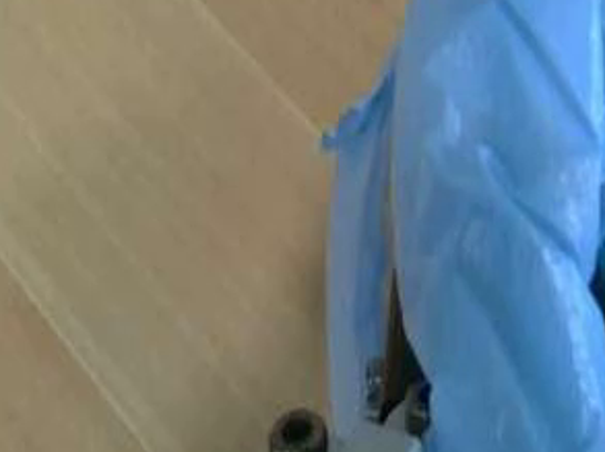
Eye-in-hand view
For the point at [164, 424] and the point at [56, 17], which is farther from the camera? the point at [56, 17]
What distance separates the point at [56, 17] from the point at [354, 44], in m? 0.160 m
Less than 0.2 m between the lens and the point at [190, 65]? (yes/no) no
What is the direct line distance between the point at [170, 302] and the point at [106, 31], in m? 0.119 m
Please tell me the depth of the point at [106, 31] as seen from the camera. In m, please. 0.379 m
